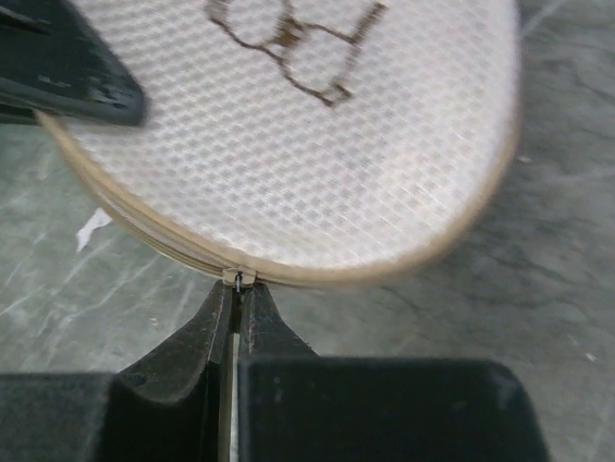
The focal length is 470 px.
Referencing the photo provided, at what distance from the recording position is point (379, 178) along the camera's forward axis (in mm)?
145

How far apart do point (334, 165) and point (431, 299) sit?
11.9 centimetres

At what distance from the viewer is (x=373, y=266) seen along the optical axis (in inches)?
5.38

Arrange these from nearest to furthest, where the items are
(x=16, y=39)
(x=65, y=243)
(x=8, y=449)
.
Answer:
(x=8, y=449) → (x=16, y=39) → (x=65, y=243)

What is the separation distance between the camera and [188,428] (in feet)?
0.153

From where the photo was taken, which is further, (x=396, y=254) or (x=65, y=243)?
(x=65, y=243)

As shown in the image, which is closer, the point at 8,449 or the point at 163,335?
the point at 8,449

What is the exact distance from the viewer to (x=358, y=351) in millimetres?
240

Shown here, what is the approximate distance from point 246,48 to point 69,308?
20.6cm

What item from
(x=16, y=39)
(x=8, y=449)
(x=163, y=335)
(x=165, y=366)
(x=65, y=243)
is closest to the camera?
(x=8, y=449)

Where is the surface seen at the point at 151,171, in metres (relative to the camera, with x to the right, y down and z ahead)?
(-0.049, -0.018, 0.143)

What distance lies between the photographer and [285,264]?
0.135 metres

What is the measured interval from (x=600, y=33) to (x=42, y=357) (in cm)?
35.4

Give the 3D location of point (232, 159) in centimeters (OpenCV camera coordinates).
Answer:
(-2.4, -2.2, 14.6)

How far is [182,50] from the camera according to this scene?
0.490ft

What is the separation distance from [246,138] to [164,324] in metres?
0.154

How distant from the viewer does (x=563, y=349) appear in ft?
0.734

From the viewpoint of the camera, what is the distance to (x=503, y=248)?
0.777ft

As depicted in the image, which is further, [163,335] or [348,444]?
[163,335]

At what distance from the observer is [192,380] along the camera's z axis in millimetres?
68

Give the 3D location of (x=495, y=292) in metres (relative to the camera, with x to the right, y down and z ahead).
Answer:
(0.089, 0.029, 0.233)

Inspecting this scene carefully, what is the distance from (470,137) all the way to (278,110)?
2.32 inches

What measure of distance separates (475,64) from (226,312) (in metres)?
0.107
